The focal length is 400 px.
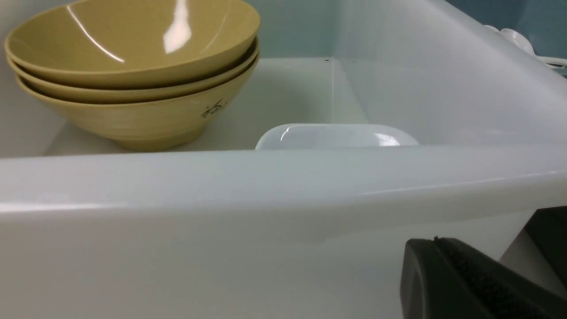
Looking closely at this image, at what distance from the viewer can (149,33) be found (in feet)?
1.394

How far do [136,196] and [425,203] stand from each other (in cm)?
9.5

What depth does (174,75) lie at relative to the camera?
0.976 ft

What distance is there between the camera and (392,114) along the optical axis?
37.8 centimetres

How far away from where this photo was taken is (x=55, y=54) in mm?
367

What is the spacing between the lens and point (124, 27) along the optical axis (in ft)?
1.372

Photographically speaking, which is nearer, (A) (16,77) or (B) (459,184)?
(B) (459,184)

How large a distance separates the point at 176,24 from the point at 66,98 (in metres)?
0.169

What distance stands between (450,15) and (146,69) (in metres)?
0.221

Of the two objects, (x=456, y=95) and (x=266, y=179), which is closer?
(x=266, y=179)

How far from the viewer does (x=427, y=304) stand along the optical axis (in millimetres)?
89

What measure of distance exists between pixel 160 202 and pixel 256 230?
0.107 feet

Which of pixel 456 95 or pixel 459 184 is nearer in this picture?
pixel 459 184

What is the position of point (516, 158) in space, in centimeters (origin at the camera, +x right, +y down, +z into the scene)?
(8.4, -0.2, 14.6)

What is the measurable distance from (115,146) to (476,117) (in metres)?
0.320

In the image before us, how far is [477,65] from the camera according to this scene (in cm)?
24.6

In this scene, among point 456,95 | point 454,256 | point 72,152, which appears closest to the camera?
point 454,256

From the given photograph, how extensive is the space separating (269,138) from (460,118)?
13.1 cm

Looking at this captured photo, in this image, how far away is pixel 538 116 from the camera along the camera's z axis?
0.197 metres

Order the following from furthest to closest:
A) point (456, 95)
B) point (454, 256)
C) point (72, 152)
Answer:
point (72, 152)
point (456, 95)
point (454, 256)

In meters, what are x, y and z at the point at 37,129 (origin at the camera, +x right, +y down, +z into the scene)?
(-0.233, -0.033, 0.377)

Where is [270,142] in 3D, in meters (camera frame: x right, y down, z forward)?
(-0.011, -0.016, 0.294)

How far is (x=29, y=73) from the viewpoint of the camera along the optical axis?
0.300m
